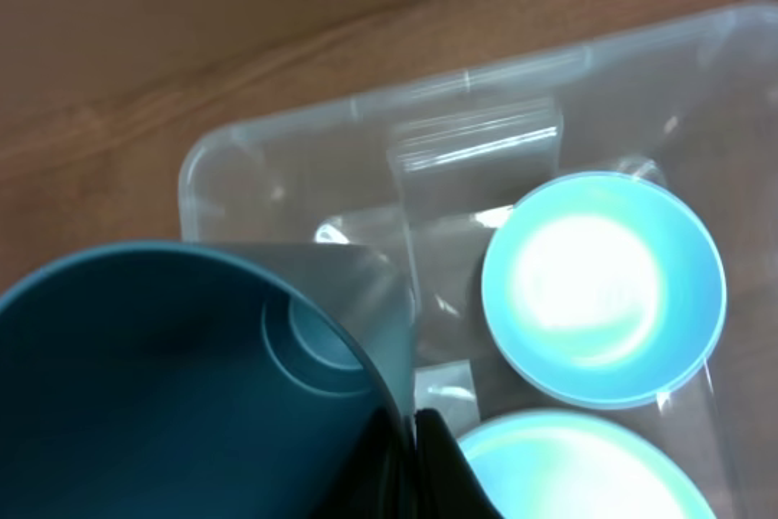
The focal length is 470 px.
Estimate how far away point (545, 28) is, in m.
0.34
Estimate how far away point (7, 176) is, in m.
0.40
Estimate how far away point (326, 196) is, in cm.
28.2
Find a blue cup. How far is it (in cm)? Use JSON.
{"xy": [605, 278], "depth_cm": 26.1}
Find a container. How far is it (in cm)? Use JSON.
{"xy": [695, 103], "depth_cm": 22.8}
